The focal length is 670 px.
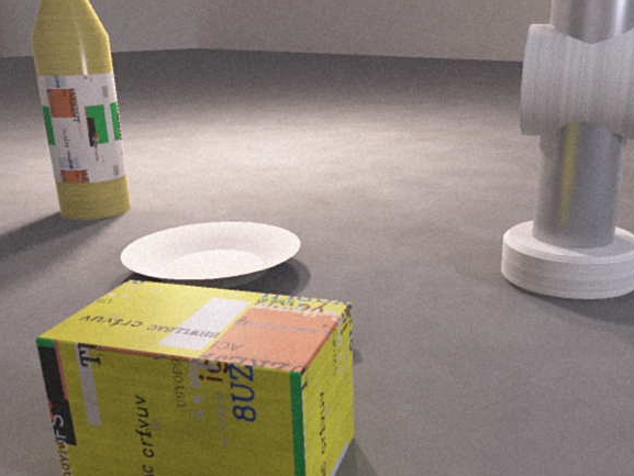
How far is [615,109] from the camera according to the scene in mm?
447

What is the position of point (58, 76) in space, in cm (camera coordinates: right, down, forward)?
(-25.9, -16.2, 68.9)

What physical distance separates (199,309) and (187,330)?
0.072 ft

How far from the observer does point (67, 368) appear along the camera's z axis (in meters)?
0.286

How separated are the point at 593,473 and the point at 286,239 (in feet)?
1.135

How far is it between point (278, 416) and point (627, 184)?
2.293 feet

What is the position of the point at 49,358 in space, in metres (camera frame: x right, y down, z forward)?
(-0.114, 0.052, 0.288)

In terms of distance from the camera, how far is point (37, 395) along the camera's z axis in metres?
0.385

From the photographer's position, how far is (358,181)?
86.7 cm

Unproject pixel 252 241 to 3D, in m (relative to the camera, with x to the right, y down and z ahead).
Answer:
(-0.059, 0.003, 0.611)

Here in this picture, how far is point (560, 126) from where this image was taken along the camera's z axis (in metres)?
0.473

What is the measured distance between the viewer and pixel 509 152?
102.8 cm

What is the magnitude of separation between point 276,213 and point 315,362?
1.565 ft

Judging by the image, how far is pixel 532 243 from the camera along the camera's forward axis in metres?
0.504

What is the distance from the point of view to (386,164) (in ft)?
3.173

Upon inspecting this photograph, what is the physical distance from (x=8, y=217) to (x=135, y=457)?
54.6 cm

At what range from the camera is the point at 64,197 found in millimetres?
734
